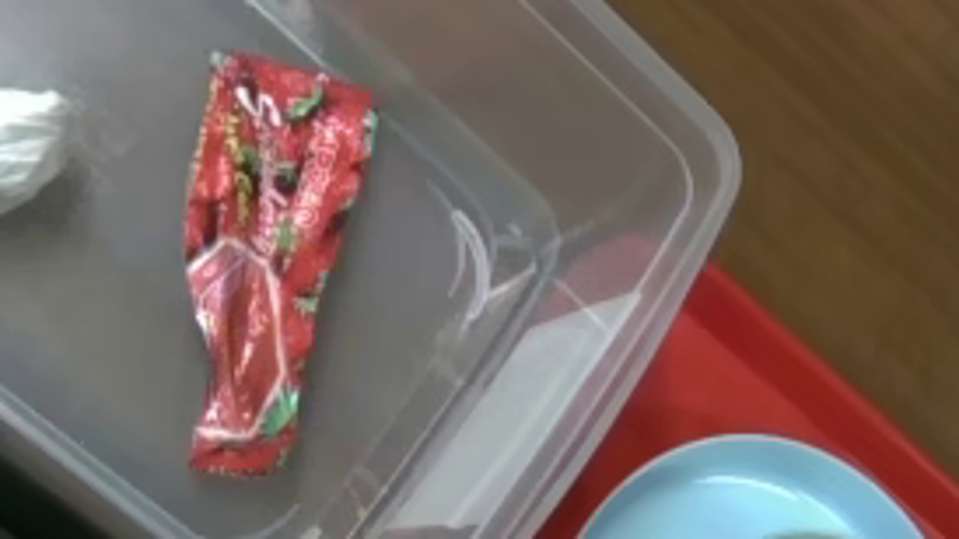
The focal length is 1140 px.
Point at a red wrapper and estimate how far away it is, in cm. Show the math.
Pixel: (281, 152)
Endpoints: (187, 255), (324, 284)
Size in the image = √((324 - 187)² + (284 - 255)²) = 140 px
True size ≈ 4.3 cm
Distance = focal length × true size / size in the image = 1140 × 4.3 / 140 = 35.0 cm
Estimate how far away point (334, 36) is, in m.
0.381
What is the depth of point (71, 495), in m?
0.309
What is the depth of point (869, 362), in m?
0.458
